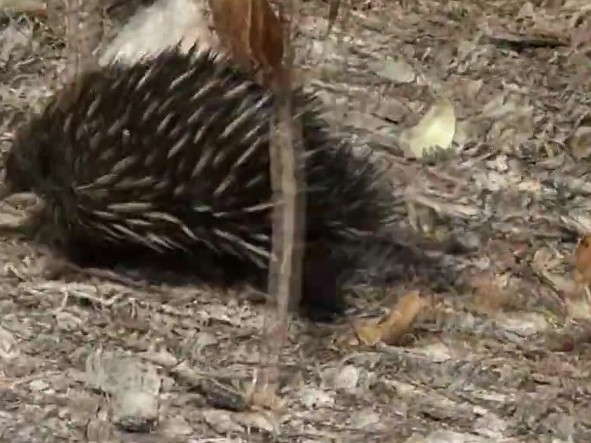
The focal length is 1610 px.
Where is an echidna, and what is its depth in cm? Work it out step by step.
Position in the image: (186, 169)
Edges: (15, 139), (394, 208)
Span in the image = √((394 - 15)² + (208 - 139)²) = 385 px
True span ≈ 35.5 cm
Depth = focal length · true span / span in the image = 1610 · 35.5 / 385 = 148.5 cm
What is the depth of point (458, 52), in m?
1.43
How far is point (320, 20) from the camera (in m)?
1.42
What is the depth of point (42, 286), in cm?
151.0
